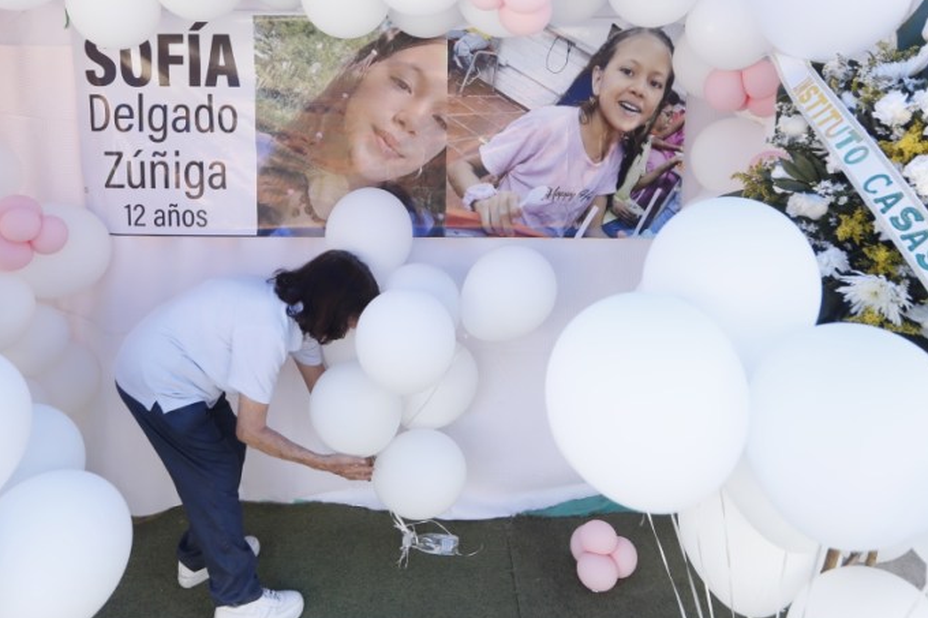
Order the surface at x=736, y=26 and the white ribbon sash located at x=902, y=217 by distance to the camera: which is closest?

The white ribbon sash located at x=902, y=217.

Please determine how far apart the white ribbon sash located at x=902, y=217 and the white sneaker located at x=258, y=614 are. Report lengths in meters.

2.23 meters.

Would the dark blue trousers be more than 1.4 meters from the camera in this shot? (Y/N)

Y.

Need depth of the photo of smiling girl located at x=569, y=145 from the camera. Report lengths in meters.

3.21 meters.

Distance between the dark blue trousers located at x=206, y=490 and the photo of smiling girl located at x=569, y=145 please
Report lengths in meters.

1.67 meters.

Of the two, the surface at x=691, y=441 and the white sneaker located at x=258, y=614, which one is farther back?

The white sneaker located at x=258, y=614.

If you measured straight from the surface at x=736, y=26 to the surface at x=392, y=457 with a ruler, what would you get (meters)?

1.76 meters.

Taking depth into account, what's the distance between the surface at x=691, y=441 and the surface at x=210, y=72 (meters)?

2.23 meters.

